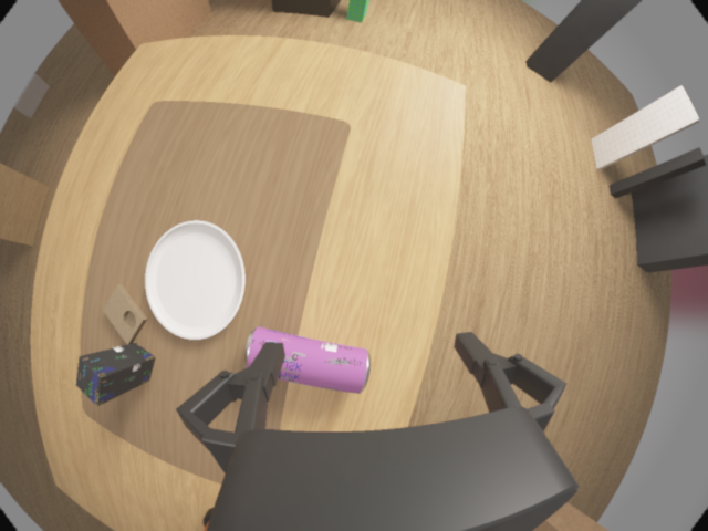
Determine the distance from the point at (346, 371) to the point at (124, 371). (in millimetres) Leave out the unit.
261
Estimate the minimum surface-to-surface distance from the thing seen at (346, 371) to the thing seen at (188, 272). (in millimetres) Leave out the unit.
32
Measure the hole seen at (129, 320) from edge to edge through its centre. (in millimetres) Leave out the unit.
26
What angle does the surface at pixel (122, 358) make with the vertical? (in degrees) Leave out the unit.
0
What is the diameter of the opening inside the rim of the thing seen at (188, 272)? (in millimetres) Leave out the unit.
144
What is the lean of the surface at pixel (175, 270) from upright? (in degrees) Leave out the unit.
90
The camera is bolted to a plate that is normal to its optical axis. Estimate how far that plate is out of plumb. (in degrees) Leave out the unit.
81
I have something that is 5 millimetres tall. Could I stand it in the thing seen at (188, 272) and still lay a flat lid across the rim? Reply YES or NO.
YES
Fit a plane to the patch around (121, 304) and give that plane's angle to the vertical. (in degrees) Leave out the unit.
90
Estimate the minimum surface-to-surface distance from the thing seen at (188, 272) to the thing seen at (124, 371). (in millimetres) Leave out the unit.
52
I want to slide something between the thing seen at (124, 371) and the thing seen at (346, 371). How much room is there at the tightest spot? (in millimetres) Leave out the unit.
147
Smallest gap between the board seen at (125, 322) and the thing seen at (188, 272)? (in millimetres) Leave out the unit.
21
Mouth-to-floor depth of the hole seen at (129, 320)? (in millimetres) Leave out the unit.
9
